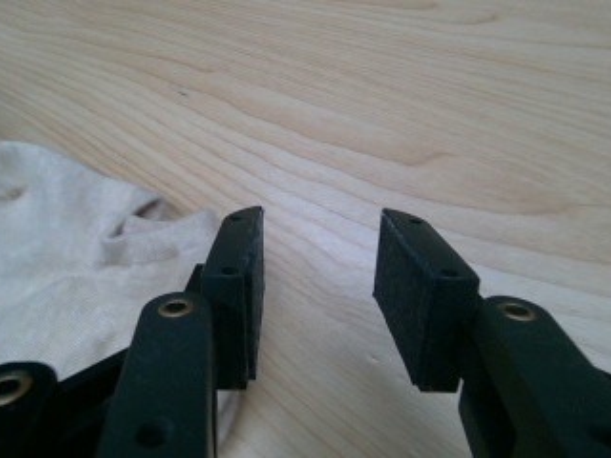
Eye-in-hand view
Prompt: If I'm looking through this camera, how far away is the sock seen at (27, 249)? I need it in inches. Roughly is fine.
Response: 6 inches

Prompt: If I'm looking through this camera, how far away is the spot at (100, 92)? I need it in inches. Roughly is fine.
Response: 9 inches

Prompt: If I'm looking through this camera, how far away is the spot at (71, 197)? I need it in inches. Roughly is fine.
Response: 6 inches

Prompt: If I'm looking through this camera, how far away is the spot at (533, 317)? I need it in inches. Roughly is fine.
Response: 3 inches

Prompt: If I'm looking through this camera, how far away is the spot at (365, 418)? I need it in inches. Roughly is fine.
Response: 5 inches

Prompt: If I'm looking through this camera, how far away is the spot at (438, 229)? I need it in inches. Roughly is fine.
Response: 6 inches

